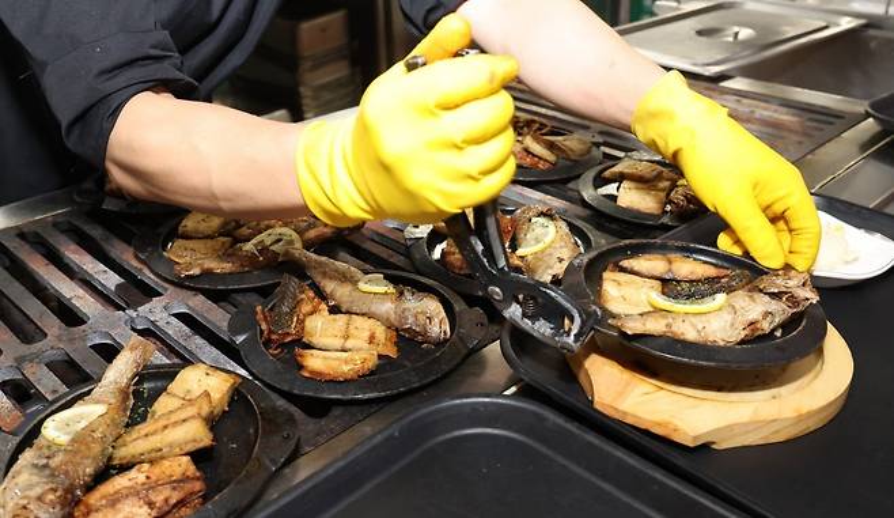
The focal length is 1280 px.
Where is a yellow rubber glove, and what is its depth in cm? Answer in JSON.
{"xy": [416, 140], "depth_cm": 86.0}
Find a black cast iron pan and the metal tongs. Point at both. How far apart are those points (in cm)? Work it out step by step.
Black cast iron pan: pixel (680, 350), depth ~ 90.7 cm
Metal tongs: pixel (507, 283), depth ~ 90.2 cm
Offset in the image plane ~ 13.1 cm
Depth offset = 90.7 - 90.2 = 0.5 cm
Distance = sqrt(offset in the image plane**2 + depth offset**2) = sqrt(13.1**2 + 0.5**2) = 13.1 cm
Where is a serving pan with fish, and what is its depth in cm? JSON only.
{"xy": [709, 333], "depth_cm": 93.1}
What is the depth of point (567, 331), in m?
0.905
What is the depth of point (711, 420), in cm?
90.2
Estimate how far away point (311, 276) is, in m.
1.111
